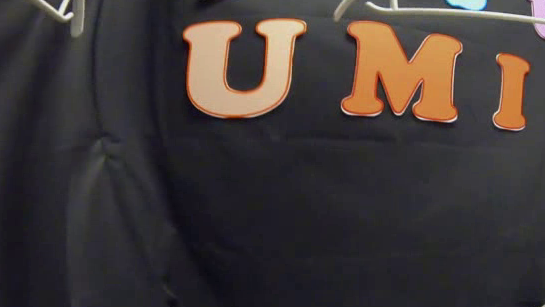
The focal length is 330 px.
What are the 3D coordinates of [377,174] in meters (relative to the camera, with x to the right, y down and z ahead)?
(0.259, 0.056, 0.759)

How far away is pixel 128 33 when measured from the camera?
2.680 ft

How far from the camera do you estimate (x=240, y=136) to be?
0.79 m

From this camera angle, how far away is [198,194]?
0.80 metres

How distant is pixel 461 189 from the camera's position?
737 millimetres

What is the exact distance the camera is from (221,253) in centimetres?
79.0

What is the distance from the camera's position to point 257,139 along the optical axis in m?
0.78

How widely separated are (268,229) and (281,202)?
8.4 centimetres

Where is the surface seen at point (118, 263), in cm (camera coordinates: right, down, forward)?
(-39.2, 27.1, 67.5)

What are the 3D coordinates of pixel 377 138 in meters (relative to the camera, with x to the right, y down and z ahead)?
(0.256, -0.046, 0.761)

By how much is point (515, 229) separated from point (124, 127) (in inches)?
45.58

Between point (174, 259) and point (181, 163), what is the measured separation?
28.9 cm

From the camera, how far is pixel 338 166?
76.6cm

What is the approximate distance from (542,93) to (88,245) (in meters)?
1.28

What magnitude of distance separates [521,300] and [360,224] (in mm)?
652

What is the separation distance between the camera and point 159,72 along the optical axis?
2.722 ft

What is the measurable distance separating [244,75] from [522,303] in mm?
1160

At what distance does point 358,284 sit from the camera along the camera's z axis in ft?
2.50
